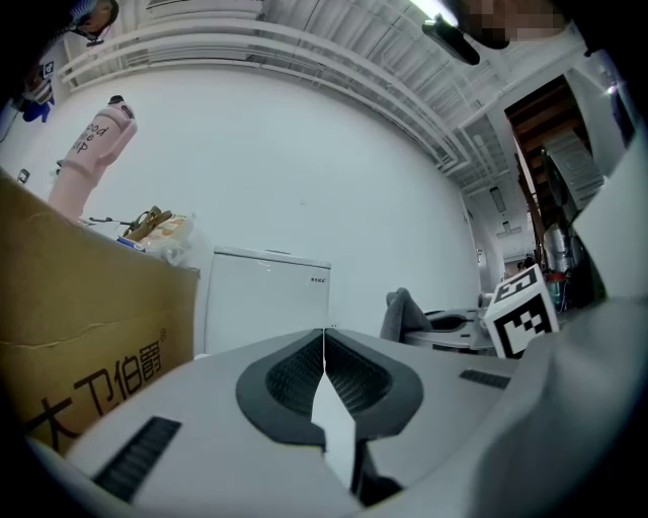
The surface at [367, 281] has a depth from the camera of 81 cm.
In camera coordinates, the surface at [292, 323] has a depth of 41 cm.
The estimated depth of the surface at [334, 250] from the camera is 77 cm.
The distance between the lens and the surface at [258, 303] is 38 cm.
